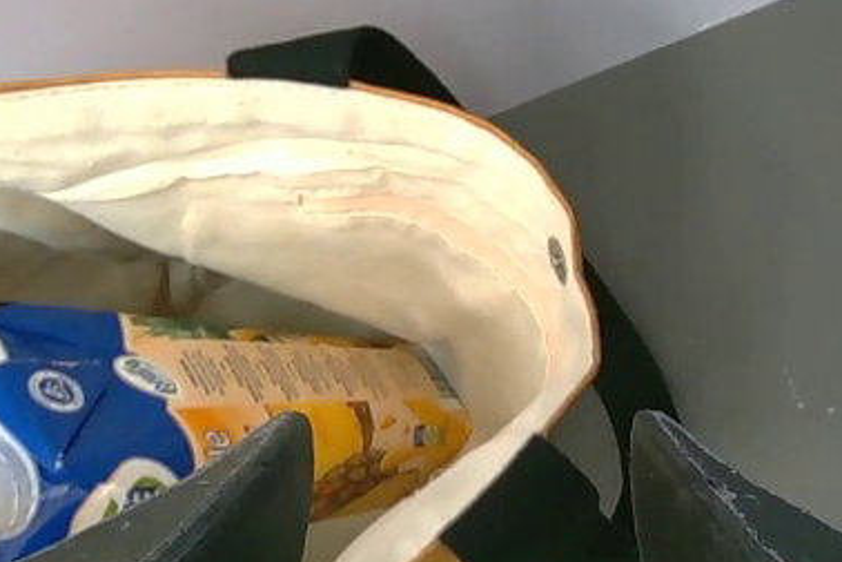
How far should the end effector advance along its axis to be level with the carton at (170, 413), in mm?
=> 73 mm along the approach axis.
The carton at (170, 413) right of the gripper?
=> No.
